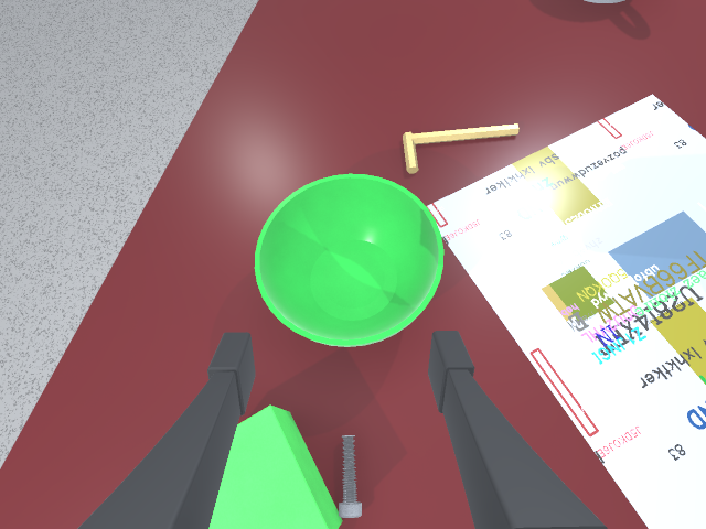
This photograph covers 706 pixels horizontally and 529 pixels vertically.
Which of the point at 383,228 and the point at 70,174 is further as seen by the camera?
the point at 70,174

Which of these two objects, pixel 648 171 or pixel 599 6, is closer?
pixel 648 171

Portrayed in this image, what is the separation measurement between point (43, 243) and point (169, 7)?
1.254 metres

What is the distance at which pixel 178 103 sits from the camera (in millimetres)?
1650

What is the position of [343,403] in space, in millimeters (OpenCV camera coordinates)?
(-6, 84, 245)

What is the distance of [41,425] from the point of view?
0.834 feet

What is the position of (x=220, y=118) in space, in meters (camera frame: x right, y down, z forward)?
(-0.114, -0.125, 0.349)

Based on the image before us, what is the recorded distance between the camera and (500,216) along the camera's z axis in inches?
11.35

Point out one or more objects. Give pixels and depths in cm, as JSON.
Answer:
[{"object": "bowl", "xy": [349, 259], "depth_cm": 28.0}, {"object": "block", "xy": [273, 479], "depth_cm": 19.1}, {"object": "bolt", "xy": [349, 482], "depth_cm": 22.0}, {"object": "hex key", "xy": [448, 137], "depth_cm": 31.3}]

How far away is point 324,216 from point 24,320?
147.4 centimetres

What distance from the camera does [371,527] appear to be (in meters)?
0.218

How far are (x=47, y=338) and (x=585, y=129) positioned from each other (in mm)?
1521

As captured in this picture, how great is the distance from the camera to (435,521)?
0.712 feet

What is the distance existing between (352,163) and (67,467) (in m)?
0.273

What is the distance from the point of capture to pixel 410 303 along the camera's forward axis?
246 mm

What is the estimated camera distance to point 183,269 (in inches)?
11.48

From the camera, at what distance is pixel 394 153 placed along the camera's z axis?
31.9 cm

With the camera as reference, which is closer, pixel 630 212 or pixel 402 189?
pixel 402 189
